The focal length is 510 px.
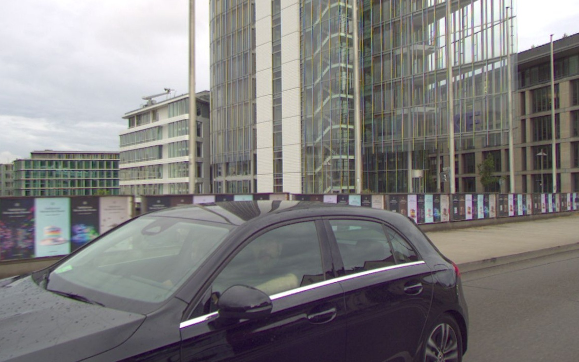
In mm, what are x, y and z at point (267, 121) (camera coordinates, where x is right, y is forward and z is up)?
(-3099, 72714, 8218)

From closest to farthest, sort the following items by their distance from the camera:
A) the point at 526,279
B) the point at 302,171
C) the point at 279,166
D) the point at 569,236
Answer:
1. the point at 526,279
2. the point at 569,236
3. the point at 302,171
4. the point at 279,166

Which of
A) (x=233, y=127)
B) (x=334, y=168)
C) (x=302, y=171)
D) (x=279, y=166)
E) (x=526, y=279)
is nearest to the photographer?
(x=526, y=279)

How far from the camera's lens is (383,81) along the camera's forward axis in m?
65.7

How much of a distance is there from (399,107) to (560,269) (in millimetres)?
56645

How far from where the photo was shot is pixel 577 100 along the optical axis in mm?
65256

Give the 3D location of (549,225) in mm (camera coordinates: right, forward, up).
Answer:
(9238, 19011, -1519)

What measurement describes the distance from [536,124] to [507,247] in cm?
6572

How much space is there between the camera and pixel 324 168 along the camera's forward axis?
6591cm

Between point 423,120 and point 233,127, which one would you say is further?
point 233,127

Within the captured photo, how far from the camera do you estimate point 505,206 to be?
20.5m

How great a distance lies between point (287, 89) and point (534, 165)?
3437 cm

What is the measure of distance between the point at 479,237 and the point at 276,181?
59.0 meters

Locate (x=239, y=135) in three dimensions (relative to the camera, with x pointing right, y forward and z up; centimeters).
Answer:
(-764, 7767, 672)

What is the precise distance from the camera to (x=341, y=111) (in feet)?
205

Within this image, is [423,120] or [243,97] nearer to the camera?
[423,120]

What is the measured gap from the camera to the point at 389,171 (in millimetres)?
66094

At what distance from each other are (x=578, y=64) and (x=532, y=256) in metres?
66.3

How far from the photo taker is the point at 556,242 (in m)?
13.1

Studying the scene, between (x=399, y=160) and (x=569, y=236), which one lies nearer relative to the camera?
(x=569, y=236)

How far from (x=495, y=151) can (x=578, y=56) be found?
16.5m

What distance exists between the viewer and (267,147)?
72774mm

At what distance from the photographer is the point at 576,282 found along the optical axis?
8.40 m
